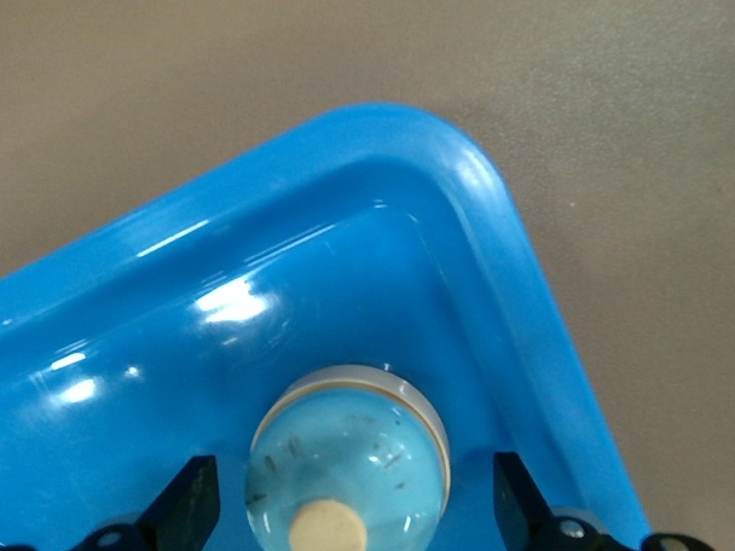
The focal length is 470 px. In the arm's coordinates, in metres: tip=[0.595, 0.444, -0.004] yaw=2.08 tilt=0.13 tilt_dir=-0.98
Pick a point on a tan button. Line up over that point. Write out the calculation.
Tan button: pixel (328, 538)
Going straight down, the gripper lands at: (355, 462)
Gap right in the picture ≈ 0.001 m
Gap up in the picture ≈ 0.003 m
Picture right, in the arm's axes = (cos(yaw), sin(yaw)) = (cos(2.08), sin(2.08)) = (-0.487, 0.873)
Picture up, in the arm's axes = (-sin(yaw), cos(yaw)) = (-0.873, -0.487)
Move = gap right · picture right + gap up · picture up = 0.001 · (-0.487, 0.873) + 0.003 · (-0.873, -0.487) = (-0.003, -0.001) m
New position = tip + move = (0.595, 0.444) + (-0.003, -0.001) = (0.592, 0.443) m
Length of the move = √((-0.003)² + (-0.001)²) = 0.003 m
Already lined up (within 0.02 m)? 0.003 < 0.02, so yes
